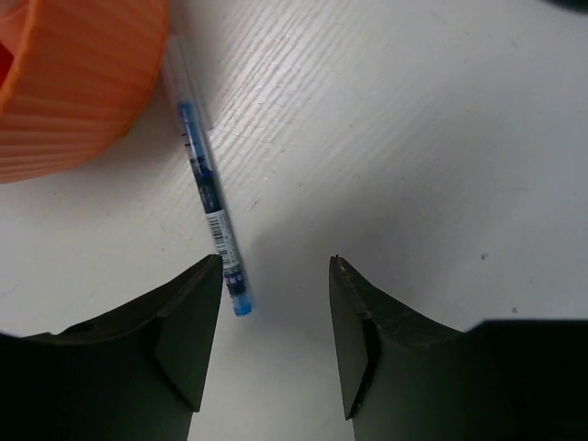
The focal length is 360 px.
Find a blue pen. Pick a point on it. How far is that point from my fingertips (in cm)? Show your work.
Where the fingertips would meet: pixel (274, 264), depth ≈ 14.9 cm
Blue pen: pixel (176, 66), depth ≈ 17.1 cm
Ahead = object depth - fingertip depth = 17.1 - 14.9 = 2.2 cm
Right of the fingertips ≈ -4.7 cm
Down from the fingertips ≈ -9.2 cm
Straight-line distance = √(ahead² + right² + down²) = √(2.2² + (-4.7)² + (-9.2)²) = 10.6 cm
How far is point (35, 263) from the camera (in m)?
0.20
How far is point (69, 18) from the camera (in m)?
0.09
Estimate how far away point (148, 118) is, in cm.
17.9
